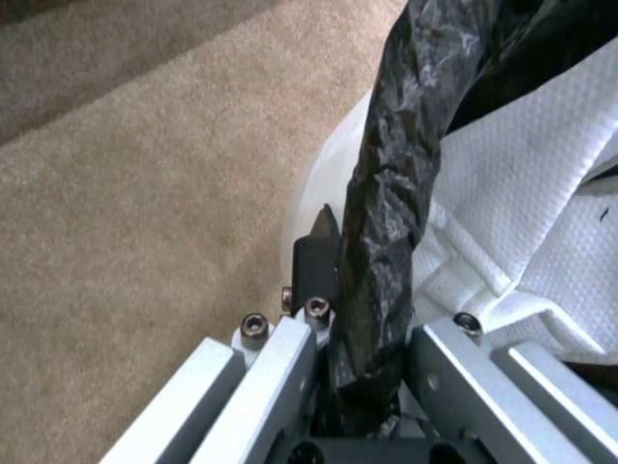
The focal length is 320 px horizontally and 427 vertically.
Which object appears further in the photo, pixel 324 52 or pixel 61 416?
pixel 324 52

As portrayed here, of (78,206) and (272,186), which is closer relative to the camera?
(78,206)

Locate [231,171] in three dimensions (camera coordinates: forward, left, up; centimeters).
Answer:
(50.0, 12.2, 7.3)

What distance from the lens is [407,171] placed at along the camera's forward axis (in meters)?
0.080

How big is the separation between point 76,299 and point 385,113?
0.420 meters

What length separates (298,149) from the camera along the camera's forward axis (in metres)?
0.568

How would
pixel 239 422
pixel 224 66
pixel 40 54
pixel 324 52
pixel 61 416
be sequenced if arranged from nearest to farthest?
pixel 239 422
pixel 61 416
pixel 40 54
pixel 224 66
pixel 324 52

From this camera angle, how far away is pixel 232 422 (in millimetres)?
64

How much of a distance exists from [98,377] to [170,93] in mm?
320

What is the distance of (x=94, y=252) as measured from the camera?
390mm

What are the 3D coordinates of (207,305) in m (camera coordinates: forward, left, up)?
(0.428, 0.137, -0.075)

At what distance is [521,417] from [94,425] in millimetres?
420

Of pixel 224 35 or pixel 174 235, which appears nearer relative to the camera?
pixel 174 235

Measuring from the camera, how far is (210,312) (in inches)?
16.83

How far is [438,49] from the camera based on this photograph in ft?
0.271

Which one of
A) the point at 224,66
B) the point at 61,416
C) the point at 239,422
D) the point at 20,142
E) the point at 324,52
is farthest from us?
the point at 324,52

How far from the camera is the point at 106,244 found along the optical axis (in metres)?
0.398

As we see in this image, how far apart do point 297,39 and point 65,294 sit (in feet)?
1.732

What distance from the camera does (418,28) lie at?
0.282 ft

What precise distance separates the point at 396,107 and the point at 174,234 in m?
0.413

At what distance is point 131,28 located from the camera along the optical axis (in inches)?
19.47

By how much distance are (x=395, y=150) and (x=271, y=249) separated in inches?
16.46

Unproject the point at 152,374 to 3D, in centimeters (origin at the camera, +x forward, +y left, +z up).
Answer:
(38.1, 18.9, -13.0)
